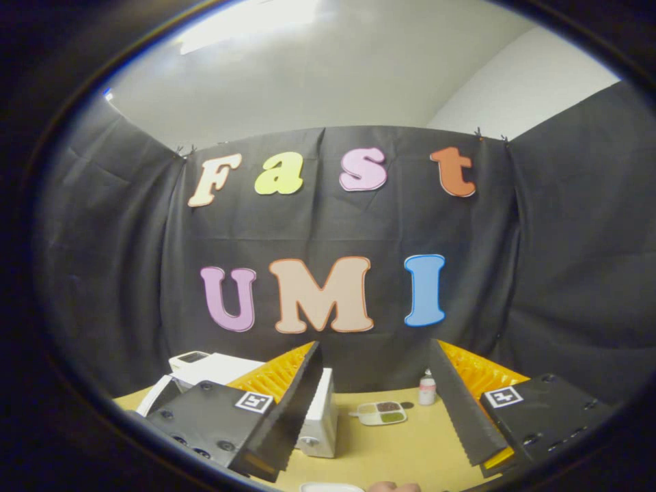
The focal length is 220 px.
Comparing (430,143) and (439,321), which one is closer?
(439,321)

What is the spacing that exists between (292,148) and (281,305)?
75.2cm

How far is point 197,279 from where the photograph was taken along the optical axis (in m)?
0.818

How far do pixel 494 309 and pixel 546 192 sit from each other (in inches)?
24.93

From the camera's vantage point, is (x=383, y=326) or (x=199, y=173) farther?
(x=199, y=173)

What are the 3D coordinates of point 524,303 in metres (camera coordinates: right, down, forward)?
(0.799, 0.278, 0.606)

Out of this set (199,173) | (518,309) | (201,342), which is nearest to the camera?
(518,309)

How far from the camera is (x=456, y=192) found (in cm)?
79.4

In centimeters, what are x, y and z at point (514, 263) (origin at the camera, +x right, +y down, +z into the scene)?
(81.1, 8.5, 70.2)

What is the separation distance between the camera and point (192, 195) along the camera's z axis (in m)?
0.884

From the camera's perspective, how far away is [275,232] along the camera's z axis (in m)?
0.841

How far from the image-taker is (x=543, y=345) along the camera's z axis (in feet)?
1.421

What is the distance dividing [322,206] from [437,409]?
3.233 feet

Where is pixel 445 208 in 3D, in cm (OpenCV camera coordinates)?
(48.2, -18.1, 80.1)

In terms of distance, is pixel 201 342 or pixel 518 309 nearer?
pixel 518 309

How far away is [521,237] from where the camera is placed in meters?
0.690

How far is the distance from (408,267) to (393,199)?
1.036ft

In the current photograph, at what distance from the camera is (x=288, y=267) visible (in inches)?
32.17

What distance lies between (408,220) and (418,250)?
0.140 metres

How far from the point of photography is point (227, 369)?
492 mm

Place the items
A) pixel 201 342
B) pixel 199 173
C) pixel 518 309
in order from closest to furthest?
1. pixel 518 309
2. pixel 201 342
3. pixel 199 173

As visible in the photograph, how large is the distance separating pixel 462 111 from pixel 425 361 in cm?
198.6

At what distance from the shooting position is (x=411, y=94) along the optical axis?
1.436 meters
